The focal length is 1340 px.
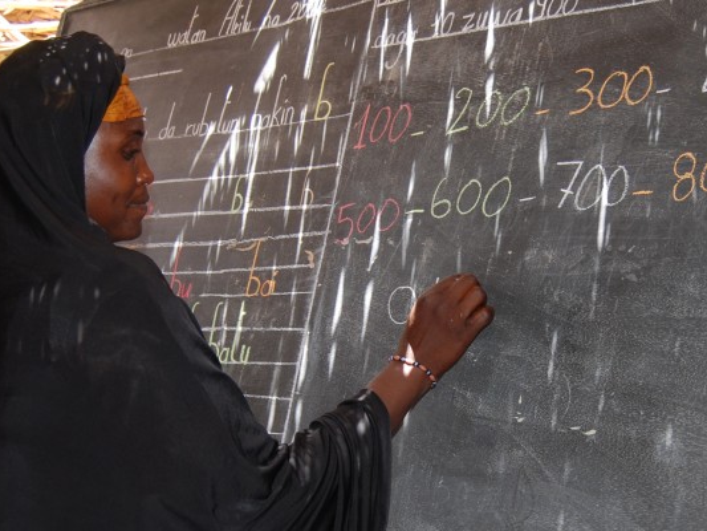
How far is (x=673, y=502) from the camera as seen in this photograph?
2.19 m

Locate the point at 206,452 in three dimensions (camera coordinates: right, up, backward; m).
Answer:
(-0.23, -0.29, -2.13)

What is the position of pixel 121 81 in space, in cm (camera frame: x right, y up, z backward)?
(-40, 32, -238)

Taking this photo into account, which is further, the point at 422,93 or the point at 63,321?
the point at 422,93

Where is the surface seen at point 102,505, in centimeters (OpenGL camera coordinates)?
(-38, -37, -210)

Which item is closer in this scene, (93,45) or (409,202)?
(93,45)

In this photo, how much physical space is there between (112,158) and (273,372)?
833 millimetres

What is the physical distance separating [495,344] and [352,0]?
41.7 inches

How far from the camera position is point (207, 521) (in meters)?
2.13

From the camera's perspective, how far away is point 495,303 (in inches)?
101

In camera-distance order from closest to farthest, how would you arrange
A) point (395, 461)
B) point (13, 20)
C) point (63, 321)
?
point (63, 321)
point (395, 461)
point (13, 20)

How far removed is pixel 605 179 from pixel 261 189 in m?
1.07

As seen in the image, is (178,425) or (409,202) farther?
(409,202)

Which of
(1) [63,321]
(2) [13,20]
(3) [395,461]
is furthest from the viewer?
(2) [13,20]

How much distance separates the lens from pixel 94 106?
228cm

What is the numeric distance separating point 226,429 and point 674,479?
2.44 ft

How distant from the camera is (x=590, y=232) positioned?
2.44 meters

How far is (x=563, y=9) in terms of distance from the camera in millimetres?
2643

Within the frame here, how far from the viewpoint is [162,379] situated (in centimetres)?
212

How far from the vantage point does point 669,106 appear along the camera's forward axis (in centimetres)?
238

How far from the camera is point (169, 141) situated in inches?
144

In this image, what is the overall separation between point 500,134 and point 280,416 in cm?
82

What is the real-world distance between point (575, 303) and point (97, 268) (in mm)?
859
